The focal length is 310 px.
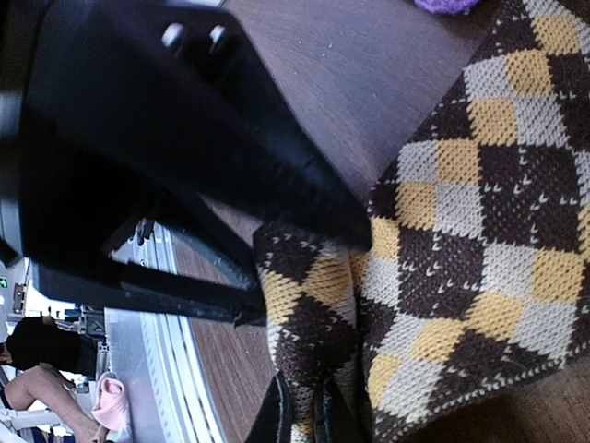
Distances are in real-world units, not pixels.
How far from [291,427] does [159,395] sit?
0.804 feet

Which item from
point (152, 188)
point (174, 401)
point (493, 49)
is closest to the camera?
point (493, 49)

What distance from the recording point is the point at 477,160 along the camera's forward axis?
67 millimetres

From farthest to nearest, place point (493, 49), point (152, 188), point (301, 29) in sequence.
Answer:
1. point (301, 29)
2. point (152, 188)
3. point (493, 49)

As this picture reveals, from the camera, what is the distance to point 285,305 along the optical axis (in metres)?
0.08

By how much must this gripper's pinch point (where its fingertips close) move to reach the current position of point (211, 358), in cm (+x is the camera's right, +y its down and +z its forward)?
(-5.6, 3.1, 8.2)

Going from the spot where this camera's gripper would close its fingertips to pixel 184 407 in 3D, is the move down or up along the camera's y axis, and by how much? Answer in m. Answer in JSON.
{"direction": "down", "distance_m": 0.089}

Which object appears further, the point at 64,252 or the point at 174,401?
the point at 174,401

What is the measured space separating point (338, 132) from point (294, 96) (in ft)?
0.14

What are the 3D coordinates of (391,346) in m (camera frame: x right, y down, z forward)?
(0.022, 0.031, 0.069)

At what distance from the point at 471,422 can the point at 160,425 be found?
30.0 cm

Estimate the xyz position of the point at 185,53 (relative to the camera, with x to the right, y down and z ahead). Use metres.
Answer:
(-0.028, -0.041, 0.066)

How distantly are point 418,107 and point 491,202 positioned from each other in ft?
0.14

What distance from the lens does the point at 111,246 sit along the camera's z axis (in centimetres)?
7.8

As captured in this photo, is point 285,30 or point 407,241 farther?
point 285,30

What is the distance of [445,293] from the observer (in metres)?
0.07

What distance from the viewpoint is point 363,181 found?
0.10 metres

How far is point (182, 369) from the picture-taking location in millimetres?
208

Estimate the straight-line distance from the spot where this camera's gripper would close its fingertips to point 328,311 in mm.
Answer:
33

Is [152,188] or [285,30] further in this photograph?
[285,30]

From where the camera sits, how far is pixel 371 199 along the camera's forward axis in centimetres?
9.2

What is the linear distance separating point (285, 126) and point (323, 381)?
0.07m

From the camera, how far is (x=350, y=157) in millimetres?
110

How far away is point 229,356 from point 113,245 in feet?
0.34

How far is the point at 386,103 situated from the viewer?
0.10 meters

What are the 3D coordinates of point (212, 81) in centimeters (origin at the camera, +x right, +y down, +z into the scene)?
(-2.4, -3.9, 8.0)

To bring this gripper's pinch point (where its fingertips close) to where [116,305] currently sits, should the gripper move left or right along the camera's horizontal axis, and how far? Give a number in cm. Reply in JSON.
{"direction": "left", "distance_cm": 5.3}
